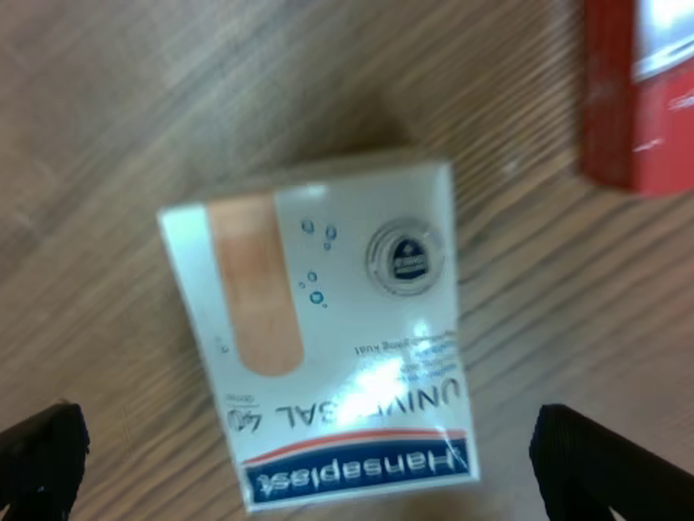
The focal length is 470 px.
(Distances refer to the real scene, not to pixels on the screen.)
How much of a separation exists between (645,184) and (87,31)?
17.5cm

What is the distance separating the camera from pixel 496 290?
181mm

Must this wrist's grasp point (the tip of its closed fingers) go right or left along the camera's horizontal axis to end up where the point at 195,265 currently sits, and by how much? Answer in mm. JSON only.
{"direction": "left", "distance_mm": 33}

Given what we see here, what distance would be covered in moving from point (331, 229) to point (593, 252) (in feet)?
0.356

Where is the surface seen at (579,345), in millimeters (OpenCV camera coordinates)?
(90, 33, 192)

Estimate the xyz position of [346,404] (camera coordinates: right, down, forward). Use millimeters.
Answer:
(-1, 43, 140)

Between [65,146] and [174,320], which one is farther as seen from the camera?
[174,320]

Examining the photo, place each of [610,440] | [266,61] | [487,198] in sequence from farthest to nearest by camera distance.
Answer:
[487,198] → [266,61] → [610,440]

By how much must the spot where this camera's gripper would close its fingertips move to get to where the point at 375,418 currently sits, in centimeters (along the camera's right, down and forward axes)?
(1.7, 1.3, 4.8)

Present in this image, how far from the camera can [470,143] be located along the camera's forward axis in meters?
0.163

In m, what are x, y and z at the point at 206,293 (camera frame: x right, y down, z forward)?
(-0.040, 0.009, 0.130)

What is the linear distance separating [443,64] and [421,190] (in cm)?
5.6

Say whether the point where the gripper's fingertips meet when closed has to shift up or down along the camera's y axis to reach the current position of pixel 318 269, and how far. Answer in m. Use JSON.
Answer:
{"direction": "up", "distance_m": 0.032}

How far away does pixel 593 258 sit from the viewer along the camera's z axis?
18.0 cm

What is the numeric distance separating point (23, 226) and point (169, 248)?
7.3 centimetres

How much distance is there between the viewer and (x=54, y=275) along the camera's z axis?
0.534 ft

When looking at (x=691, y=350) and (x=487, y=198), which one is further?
(x=691, y=350)

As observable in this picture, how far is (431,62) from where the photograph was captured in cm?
15.4

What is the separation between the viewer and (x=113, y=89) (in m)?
0.146

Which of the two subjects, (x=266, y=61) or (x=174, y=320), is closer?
(x=266, y=61)

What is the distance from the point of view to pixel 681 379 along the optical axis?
201 millimetres

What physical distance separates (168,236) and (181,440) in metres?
0.106

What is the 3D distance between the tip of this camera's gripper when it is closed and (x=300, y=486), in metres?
0.065

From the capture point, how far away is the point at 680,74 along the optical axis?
0.131 meters

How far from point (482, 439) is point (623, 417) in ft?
0.192

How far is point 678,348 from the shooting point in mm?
196

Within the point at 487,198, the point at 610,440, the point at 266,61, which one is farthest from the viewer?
the point at 487,198
